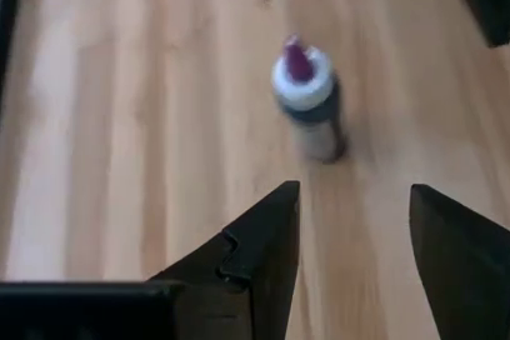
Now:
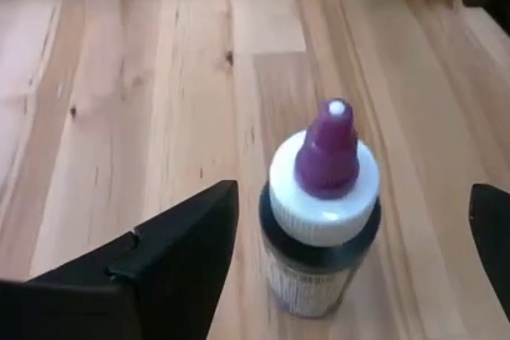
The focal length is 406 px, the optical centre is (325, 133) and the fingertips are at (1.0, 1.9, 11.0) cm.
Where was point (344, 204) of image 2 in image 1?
[309, 87]
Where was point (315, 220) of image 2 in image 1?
[297, 96]
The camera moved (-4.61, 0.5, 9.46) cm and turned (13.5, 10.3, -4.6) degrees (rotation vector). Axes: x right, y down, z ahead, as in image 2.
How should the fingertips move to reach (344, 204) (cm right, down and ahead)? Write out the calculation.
In image 1: (309, 87)
Lens distortion: small
Corrected for the turn = (309, 87) rotated by (-13.5, -10.3, 4.6) degrees = (234, 179)
Shift in x = 234 - 344 = -110 px
Pixels from centre = 234 - 325 = -91 px
Depth = (focal length * move right - pixels from centre * move ahead) / shift = (406 * (-4.61) - (-91) * 9.46) / (-110) = (-1871.66 - (-860.86)) / (-110) = -1010.8 / (-110) = 9.2 cm
Right of the camera = (x - centre x) * depth / focal length = (344 - 325) * 9.2 / 406 = 0.4 cm
Down from the camera = (y - centre y) * depth / focal length = (204 - 133) * 9.2 / 406 = 1.6 cm
From the fingertips = (right, down, depth) - fingertips = (0.4, 1.6, 9.2) - (1.0, 1.9, 11.0) = (-0.6, -0.3, -1.8) cm
Between the fingers? yes
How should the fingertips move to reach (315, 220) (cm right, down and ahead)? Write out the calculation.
In image 1: (297, 96)
Lens distortion: small
Corrected for the turn = (297, 96) rotated by (-13.5, -10.3, 4.6) degrees = (221, 187)
Shift in x = 221 - 315 = -94 px
Pixels from centre = 221 - 325 = -104 px
Depth = (focal length * move right - pixels from centre * move ahead) / shift = (406 * (-4.61) - (-104) * 9.46) / (-94) = (-1871.66 - (-983.84)) / (-94) = -887.82 / (-94) = 9.4 cm
Right of the camera = (x - centre x) * depth / focal length = (315 - 325) * 9.4 / 406 = -0.2 cm
Down from the camera = (y - centre y) * depth / focal length = (220 - 133) * 9.4 / 406 = 2.0 cm
From the fingertips = (right, down, depth) - fingertips = (-0.2, 2.0, 9.4) - (1.0, 1.9, 11.0) = (-1.2, 0.1, -1.6) cm
Between the fingers? yes
